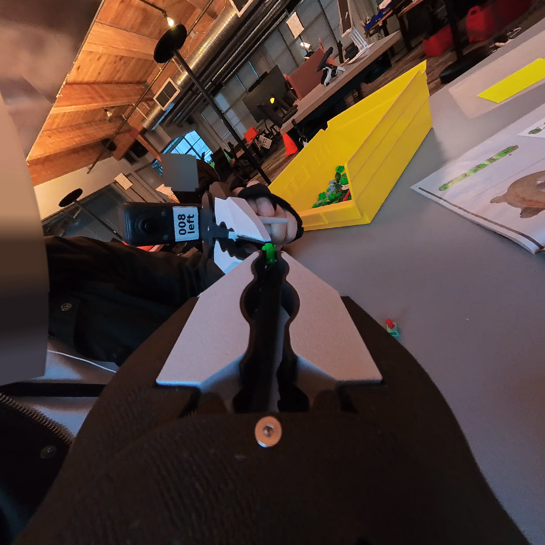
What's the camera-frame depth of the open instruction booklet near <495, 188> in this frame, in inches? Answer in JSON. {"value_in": 9.6}
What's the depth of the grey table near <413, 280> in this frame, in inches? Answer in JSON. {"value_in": 9.1}
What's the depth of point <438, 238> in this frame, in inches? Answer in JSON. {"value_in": 9.7}
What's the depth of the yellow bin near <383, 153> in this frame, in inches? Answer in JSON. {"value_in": 13.1}
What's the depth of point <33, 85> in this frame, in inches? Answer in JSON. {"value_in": 103.8}
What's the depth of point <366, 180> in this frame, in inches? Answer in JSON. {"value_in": 12.5}
